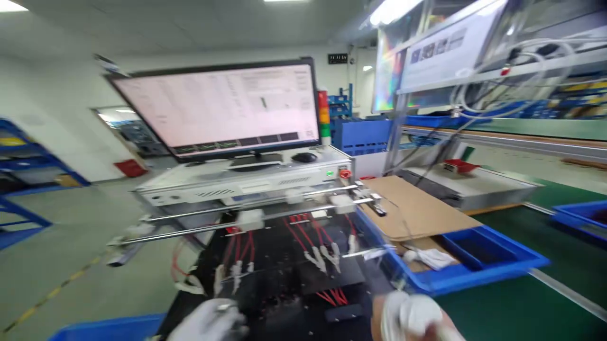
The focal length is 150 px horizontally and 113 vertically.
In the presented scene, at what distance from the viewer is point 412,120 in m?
0.79

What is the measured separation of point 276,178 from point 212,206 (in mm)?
529

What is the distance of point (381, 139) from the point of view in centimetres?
98.2

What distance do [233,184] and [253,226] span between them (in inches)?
7.09

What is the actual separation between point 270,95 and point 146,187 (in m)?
0.52

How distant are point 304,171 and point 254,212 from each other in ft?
0.71

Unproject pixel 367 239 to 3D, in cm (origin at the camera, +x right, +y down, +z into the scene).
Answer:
(25.3, 36.2, 62.0)

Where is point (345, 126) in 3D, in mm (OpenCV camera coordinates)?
(220, -357, 847)

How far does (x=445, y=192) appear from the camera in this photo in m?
0.79

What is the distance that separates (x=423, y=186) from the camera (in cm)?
88.8

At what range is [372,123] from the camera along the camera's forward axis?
87.5 centimetres

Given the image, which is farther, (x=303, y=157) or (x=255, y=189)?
(x=303, y=157)

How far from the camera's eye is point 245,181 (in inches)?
18.13

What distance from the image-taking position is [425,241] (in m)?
0.56

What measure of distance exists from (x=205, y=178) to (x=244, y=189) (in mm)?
140

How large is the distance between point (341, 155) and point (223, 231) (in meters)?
0.68

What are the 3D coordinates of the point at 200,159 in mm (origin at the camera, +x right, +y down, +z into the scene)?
(-381, -69, 535)

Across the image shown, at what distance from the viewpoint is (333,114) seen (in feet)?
13.04

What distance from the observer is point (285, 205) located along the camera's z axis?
716 millimetres
